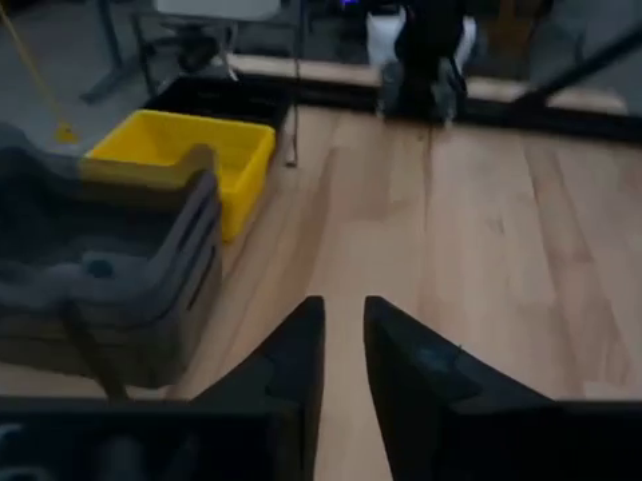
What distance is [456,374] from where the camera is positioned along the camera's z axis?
67 mm

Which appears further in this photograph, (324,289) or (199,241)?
(324,289)

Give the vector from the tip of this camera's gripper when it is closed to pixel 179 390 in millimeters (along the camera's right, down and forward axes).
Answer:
(-122, 102, 237)

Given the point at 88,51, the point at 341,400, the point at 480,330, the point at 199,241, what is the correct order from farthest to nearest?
the point at 88,51 > the point at 480,330 > the point at 341,400 > the point at 199,241

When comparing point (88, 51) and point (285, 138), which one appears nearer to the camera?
point (285, 138)

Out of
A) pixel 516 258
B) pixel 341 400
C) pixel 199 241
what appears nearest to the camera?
pixel 199 241

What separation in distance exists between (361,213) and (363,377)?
22.2 centimetres

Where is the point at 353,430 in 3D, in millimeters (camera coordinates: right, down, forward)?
(25, 146, 331)

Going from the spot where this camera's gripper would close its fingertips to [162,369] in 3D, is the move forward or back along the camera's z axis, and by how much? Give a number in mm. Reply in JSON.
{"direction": "forward", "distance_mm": 179}

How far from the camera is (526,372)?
1.223 feet

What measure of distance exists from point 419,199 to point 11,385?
454 millimetres

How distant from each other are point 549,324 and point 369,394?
0.627ft

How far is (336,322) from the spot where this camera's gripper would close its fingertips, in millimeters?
299

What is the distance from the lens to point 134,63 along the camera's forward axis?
112.02 inches

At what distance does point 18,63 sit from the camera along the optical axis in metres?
2.83

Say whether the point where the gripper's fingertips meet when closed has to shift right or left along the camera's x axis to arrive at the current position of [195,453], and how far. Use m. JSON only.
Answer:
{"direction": "left", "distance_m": 0.018}

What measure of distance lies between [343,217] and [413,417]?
1.481 ft

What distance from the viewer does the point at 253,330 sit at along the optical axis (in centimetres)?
39.3

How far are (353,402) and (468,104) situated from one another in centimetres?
54.9

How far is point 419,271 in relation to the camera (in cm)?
45.7

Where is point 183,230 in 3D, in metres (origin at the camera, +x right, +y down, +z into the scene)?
(-0.083, -0.006, 0.262)

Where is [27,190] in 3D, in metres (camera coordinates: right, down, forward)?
(-0.241, -0.041, 0.347)

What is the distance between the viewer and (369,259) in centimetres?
46.8

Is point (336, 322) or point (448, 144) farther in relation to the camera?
point (448, 144)

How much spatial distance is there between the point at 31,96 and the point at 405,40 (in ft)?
8.68

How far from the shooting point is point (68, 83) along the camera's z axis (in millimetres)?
2599

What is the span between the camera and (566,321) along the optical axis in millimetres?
414
